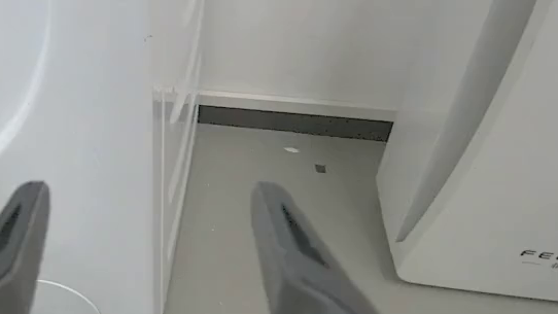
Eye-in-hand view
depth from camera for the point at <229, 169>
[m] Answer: 0.900 metres
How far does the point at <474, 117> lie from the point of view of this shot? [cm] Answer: 60.3 centimetres
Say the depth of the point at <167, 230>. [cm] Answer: 55.0 centimetres
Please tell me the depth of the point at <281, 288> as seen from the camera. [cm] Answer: 9.1 centimetres
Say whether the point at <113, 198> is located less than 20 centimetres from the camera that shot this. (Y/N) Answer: N
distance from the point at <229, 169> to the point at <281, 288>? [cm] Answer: 81.3 centimetres
